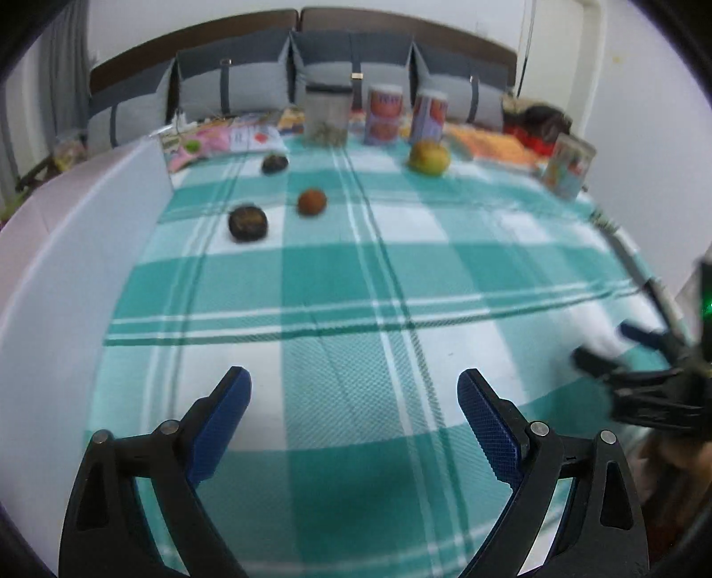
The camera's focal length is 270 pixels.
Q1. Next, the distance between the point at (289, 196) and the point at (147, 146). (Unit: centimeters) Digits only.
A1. 19.8

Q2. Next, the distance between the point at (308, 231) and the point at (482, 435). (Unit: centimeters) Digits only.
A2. 23.8

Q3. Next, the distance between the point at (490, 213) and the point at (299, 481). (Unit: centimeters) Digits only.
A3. 36.9

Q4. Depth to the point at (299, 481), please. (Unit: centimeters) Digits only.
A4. 12.5

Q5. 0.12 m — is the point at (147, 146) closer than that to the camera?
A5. no

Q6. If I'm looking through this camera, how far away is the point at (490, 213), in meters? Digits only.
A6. 0.331

